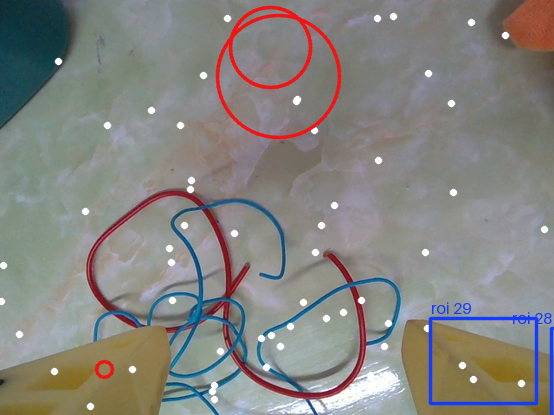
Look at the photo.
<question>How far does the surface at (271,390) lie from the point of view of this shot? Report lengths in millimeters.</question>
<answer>194 mm</answer>
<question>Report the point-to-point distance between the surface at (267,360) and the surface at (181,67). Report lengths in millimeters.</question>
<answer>185 mm</answer>
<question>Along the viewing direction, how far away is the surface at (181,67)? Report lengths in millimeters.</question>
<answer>209 mm</answer>
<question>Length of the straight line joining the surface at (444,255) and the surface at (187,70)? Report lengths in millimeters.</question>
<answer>186 mm</answer>
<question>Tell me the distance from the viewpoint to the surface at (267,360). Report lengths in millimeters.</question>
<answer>195 mm</answer>
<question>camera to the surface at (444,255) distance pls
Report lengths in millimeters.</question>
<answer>183 mm</answer>
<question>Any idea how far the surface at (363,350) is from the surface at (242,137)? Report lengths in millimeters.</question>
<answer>139 mm</answer>
